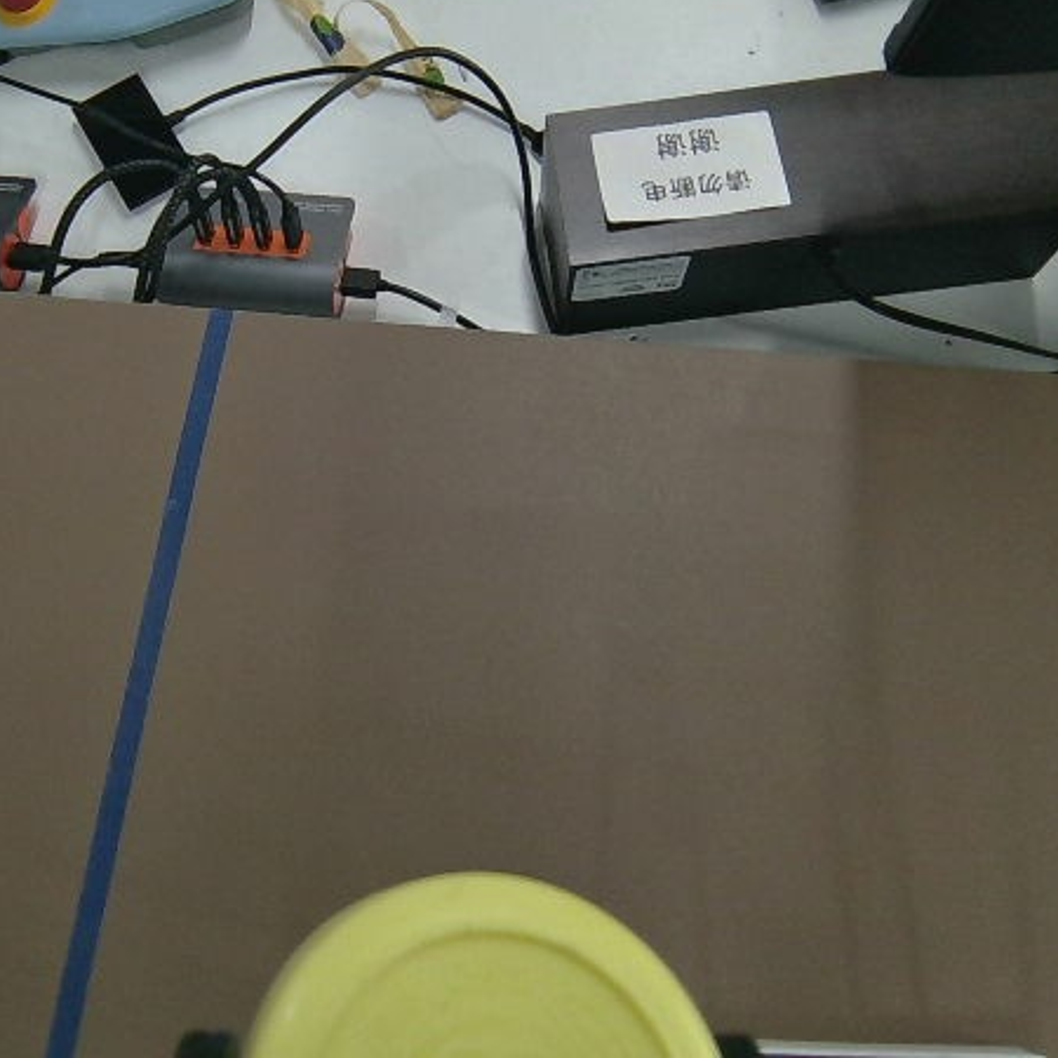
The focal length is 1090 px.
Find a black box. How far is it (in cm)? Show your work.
Location: (936, 182)
Opposite edges: (807, 83), (833, 300)
Size in pixels = √((833 − 807)² + (300 − 83)²) = 219 px
Real size ≈ 9.9 cm
Distance from the camera = focal length × real size ÷ size in pixels = 1090 × 9.9 ÷ 219 = 49.3 cm
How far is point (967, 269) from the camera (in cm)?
50.3
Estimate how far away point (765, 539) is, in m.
0.392
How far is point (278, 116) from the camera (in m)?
0.594
